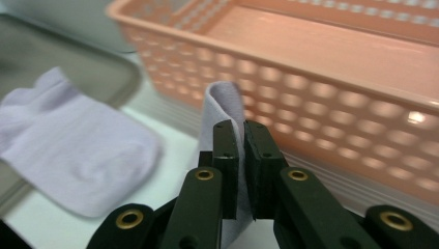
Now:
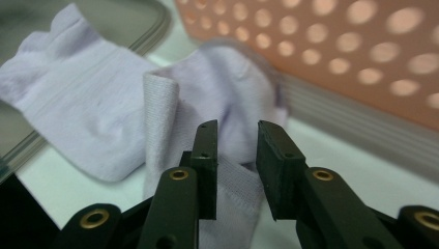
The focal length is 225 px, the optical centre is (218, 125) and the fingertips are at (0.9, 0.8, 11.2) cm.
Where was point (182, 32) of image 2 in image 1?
[151, 87]
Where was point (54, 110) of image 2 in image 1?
[41, 159]
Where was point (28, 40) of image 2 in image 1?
[12, 95]
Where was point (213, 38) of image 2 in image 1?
[175, 95]
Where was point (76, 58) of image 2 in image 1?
[58, 112]
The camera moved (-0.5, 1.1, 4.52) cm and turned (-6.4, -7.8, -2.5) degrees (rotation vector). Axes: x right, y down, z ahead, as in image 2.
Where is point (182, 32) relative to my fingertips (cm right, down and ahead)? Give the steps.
Same point in image 1: (151, 87)
Lens distortion: small
Without the rotation = (151, 87) rotated by (6.4, 7.8, 2.5) degrees = (184, 60)
Disparity in y = 60 - 32 = 28 px
Pixels from centre = 60 - 125 = -65 px
Depth = (focal length * move down - pixels from centre * move ahead) / disparity = (225 * 1.1 - (-65) * 4.52) / 28 = (247.5 - (-293.8)) / 28 = 541.3 / 28 = 19.3 cm
Right of the camera = (x - centre x) * depth / focal length = (182 - 218) * 19.3 / 225 = -3.1 cm
Down from the camera = (y - centre y) * depth / focal length = (32 - 125) * 19.3 / 225 = -8.0 cm
Offset = (right, down, depth) - fingertips = (-3.1, -8.0, 19.3) - (0.9, 0.8, 11.2) = (-4.0, -8.8, 8.1) cm
If I closed now, would that point be between the fingertips? no
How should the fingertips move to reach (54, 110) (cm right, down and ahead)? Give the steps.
Same point in image 1: (41, 159)
Lens distortion: small
Without the rotation = (41, 159) rotated by (6.4, 7.8, 2.5) degrees = (87, 125)
Disparity in x = 87 - 54 = 33 px
Pixels from centre = 87 - 218 = -131 px
Depth = (focal length * move right - pixels from centre * move ahead) / disparity = (225 * (-0.5) - (-131) * 4.52) / 33 = (-112.5 - (-592.12)) / 33 = 479.62 / 33 = 14.5 cm
Right of the camera = (x - centre x) * depth / focal length = (54 - 218) * 14.5 / 225 = -10.6 cm
Down from the camera = (y - centre y) * depth / focal length = (110 - 125) * 14.5 / 225 = -1.0 cm
Offset = (right, down, depth) - fingertips = (-10.6, -1.0, 14.5) - (0.9, 0.8, 11.2) = (-11.5, -1.8, 3.3) cm
If I closed now, would that point be between the fingertips? no
